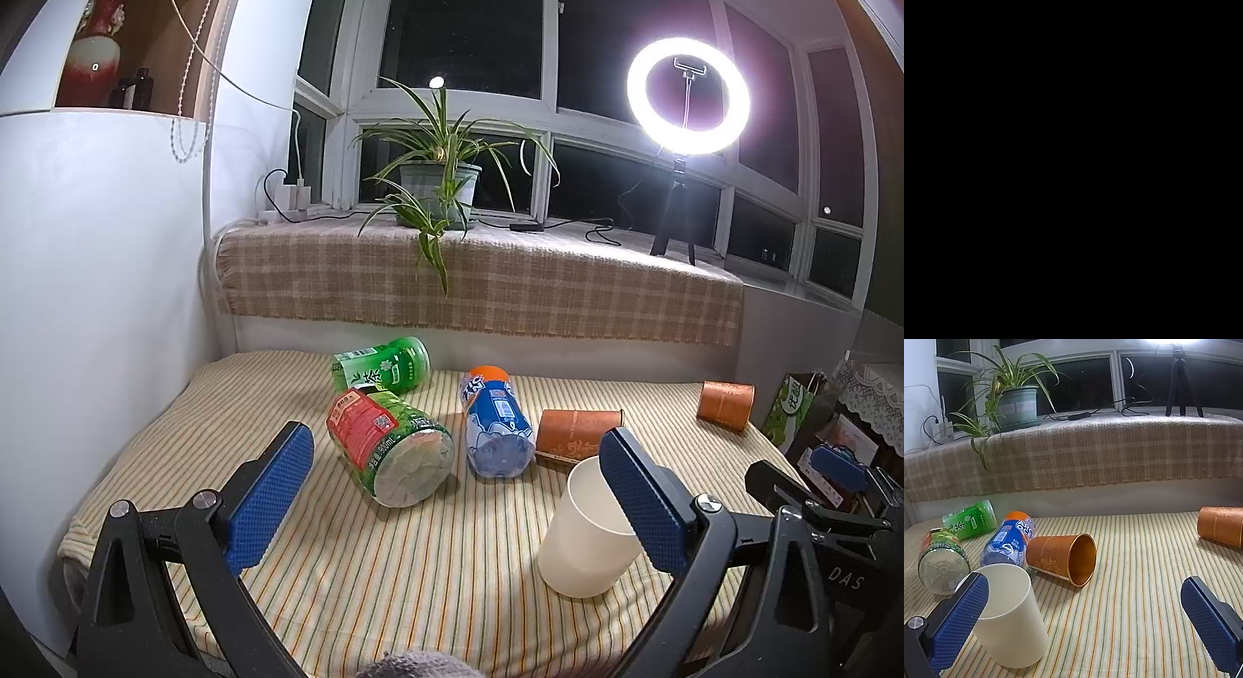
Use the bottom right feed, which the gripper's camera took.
max dimension of the orange cup at column 1062, row 558 = 103 millimeters
grip width for the orange cup at column 1062, row 558 = 59 millimeters
lens-to-potted plant at column 1015, row 405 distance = 563 millimeters
the plaid-covered sill at column 1081, row 452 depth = 475 millimeters
